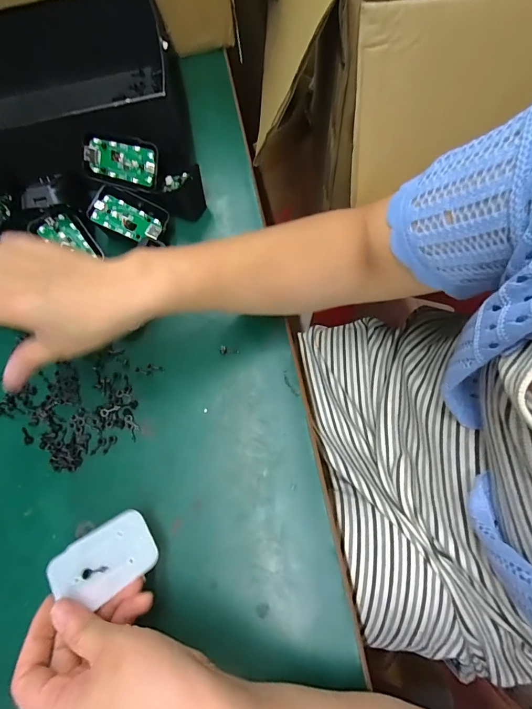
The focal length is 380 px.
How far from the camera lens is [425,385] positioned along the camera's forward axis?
387 millimetres

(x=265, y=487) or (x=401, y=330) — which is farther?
(x=401, y=330)

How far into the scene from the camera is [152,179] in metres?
0.368

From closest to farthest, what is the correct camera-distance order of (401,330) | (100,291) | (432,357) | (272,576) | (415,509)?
(100,291)
(272,576)
(415,509)
(432,357)
(401,330)

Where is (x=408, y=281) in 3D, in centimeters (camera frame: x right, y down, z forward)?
(11.2, -5.8, 29.8)

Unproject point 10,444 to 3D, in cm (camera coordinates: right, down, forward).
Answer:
(-22.2, 7.8, 32.7)

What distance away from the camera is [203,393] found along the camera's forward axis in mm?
330

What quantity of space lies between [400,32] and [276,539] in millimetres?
388

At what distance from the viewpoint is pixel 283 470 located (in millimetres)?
302

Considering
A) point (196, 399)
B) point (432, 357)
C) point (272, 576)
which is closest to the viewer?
point (272, 576)

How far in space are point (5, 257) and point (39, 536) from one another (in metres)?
0.216

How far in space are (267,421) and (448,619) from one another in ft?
0.831

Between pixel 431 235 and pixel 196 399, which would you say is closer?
pixel 431 235

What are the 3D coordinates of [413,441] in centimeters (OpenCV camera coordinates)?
(15.1, 8.9, 38.5)

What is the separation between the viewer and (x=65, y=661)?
23.1cm

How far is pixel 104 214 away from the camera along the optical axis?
0.357 meters

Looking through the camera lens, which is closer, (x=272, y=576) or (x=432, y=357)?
(x=272, y=576)

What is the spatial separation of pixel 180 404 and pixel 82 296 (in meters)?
0.127

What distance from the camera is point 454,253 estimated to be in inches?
9.47

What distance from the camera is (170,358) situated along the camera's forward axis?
34.2cm

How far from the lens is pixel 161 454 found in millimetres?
314

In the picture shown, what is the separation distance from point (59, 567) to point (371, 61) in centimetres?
43.5

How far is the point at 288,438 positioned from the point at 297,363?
0.224 ft
